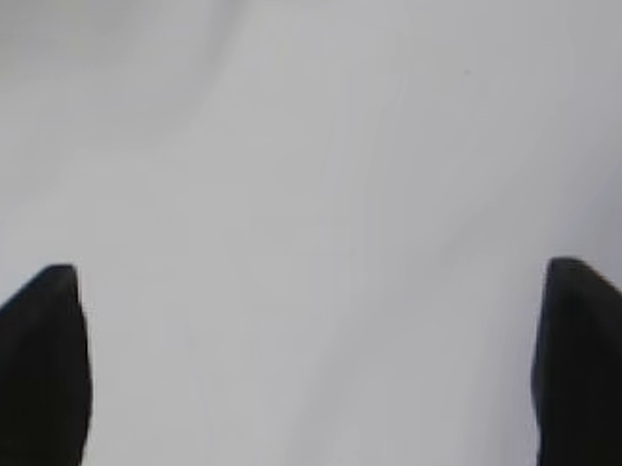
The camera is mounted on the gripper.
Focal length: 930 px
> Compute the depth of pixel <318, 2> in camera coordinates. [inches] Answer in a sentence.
The distance between the lens and pixel <318, 2> is 16.2 inches.
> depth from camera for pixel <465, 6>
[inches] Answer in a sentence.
As far as I can tell, pixel <465, 6> is 16.2 inches from the camera.
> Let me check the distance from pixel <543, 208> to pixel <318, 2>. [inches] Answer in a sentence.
The distance separating pixel <543, 208> and pixel <318, 2> is roughly 5.4 inches.
